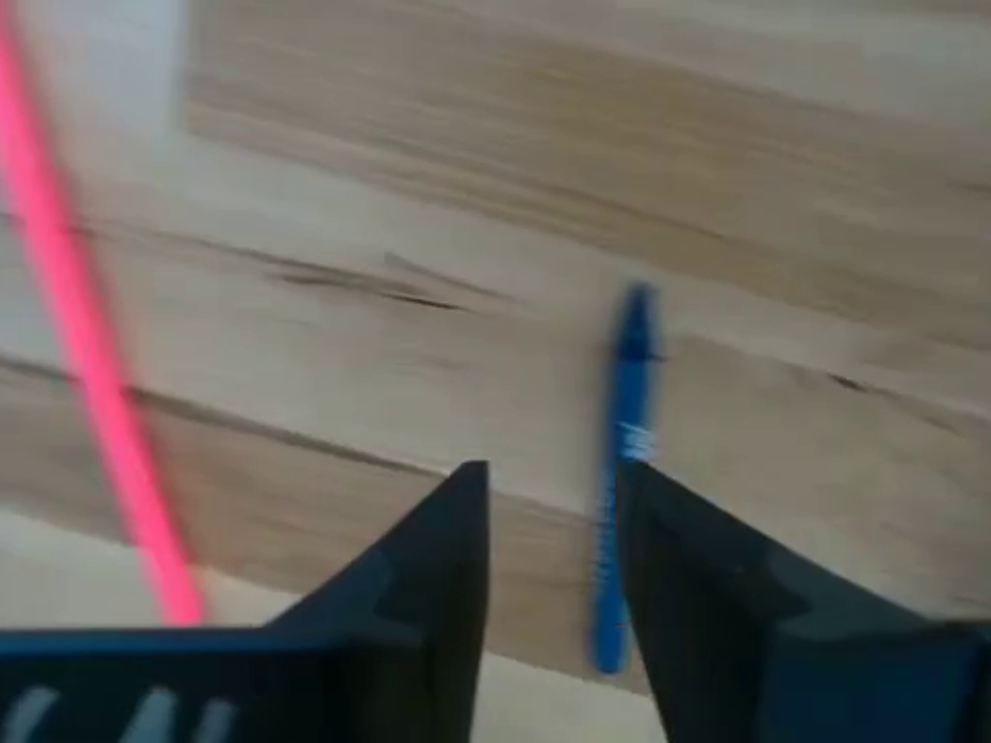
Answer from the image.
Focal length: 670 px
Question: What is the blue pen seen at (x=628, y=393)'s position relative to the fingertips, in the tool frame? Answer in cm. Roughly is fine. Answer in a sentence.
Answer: You'd move 2 cm right, 0 cm up and 3 cm forward.

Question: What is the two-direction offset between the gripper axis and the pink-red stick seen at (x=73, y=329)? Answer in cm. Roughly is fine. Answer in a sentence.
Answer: The offset is 10 cm left and 1 cm up.

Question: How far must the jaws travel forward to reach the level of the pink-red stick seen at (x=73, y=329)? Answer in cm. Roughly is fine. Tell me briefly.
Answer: 4 cm in the pointing direction.

